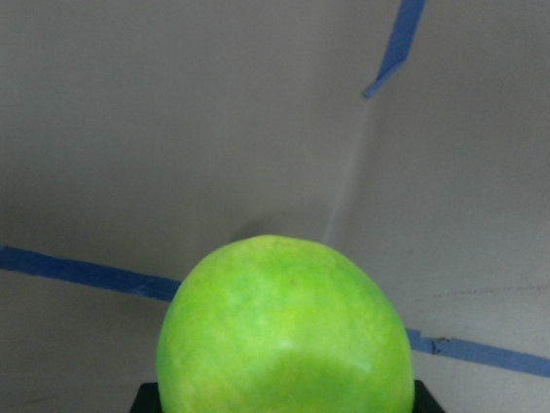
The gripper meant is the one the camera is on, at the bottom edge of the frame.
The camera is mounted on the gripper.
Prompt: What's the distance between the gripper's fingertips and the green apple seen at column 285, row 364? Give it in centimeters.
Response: 5.7 cm

